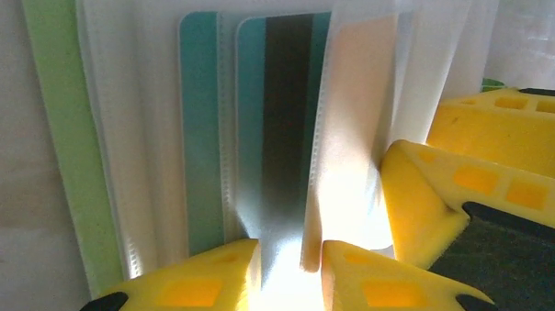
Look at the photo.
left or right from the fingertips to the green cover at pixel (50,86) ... Left.
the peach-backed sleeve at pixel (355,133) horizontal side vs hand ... Right.
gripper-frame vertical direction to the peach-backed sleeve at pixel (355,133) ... Up.
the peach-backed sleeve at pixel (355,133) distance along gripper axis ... 26 millimetres.
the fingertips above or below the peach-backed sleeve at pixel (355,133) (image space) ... Below.
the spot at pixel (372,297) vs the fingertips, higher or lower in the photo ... Lower.
